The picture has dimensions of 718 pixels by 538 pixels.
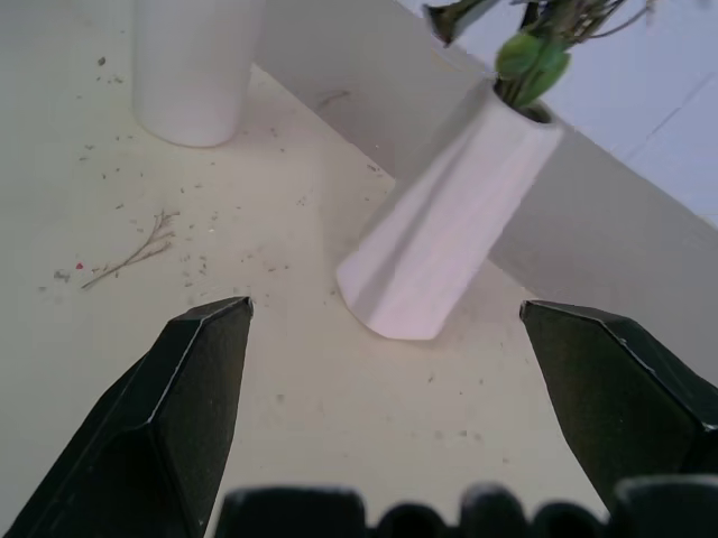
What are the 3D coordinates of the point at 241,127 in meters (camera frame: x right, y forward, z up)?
(-0.090, 0.354, 0.113)

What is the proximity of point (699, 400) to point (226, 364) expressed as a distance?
77 millimetres

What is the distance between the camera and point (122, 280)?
0.751ft

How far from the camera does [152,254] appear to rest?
24.6 cm

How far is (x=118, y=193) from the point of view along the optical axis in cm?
26.6

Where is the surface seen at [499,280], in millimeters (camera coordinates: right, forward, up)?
(114, 348, -10)

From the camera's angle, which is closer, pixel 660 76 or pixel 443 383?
pixel 443 383

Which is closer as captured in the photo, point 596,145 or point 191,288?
point 191,288

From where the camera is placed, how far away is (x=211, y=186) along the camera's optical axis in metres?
0.299

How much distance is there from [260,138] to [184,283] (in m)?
0.159

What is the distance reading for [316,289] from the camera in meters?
0.274

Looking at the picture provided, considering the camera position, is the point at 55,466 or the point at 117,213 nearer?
the point at 55,466

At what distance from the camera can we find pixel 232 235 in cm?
27.8

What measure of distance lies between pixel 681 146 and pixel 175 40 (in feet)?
2.045

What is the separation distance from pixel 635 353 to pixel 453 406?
0.197 m

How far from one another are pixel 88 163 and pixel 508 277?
309 millimetres

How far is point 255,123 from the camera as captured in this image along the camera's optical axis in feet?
1.199

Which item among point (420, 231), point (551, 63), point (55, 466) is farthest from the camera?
point (420, 231)

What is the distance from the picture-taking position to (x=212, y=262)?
0.258m

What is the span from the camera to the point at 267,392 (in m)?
0.218

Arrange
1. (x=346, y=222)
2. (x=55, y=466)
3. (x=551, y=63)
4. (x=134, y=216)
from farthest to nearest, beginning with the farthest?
(x=346, y=222), (x=134, y=216), (x=551, y=63), (x=55, y=466)

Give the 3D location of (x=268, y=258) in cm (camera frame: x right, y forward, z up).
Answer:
(-5.3, 27.6, 0.6)

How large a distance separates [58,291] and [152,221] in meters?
0.067
